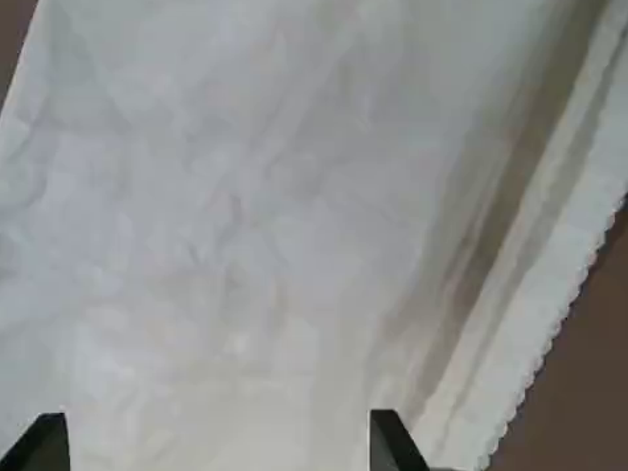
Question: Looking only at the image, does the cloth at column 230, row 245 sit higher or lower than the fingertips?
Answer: higher

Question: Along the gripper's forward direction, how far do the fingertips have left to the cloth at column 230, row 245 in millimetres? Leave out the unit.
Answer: 114

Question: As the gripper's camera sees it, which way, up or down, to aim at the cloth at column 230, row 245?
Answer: up

